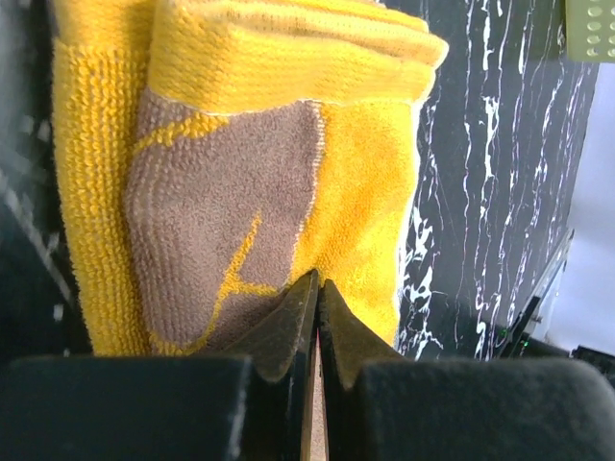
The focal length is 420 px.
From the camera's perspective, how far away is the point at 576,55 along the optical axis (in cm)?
36.0

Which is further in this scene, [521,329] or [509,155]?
[521,329]

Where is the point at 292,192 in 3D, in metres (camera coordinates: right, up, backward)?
(-0.004, 0.011, -0.118)

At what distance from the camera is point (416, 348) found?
10.40 inches

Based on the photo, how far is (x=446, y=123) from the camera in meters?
0.214

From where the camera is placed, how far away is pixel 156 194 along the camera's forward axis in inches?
3.48

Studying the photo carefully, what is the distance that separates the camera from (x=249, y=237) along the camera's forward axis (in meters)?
0.111

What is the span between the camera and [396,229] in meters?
0.165

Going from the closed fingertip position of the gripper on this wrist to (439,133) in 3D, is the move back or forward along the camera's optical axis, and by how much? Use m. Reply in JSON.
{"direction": "forward", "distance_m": 0.062}

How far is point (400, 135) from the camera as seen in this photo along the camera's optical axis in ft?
0.469

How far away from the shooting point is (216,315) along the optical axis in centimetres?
10.8

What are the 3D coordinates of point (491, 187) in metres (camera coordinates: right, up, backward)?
(0.137, 0.032, -0.303)

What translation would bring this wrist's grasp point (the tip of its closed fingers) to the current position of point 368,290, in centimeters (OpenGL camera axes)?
(2.1, -0.4, -1.5)

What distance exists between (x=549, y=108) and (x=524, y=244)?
14.8 cm

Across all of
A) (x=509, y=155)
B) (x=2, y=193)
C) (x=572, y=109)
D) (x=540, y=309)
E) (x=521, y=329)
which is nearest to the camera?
(x=2, y=193)

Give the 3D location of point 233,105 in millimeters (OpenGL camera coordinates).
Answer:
(-16, 28, -93)

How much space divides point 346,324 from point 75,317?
0.201 ft

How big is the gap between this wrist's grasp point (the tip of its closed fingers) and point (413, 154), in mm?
60

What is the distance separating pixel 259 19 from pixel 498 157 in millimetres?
250

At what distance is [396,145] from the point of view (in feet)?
0.468

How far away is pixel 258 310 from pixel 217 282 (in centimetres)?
1.8

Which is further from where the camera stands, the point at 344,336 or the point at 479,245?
the point at 479,245

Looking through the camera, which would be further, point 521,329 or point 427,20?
point 521,329

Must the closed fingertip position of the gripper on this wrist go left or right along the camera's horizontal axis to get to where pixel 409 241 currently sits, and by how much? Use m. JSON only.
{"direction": "right", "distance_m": 0.051}

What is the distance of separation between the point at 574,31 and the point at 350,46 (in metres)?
0.332

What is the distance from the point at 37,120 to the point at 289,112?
5.5cm

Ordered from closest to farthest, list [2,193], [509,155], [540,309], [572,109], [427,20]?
[2,193]
[427,20]
[509,155]
[572,109]
[540,309]
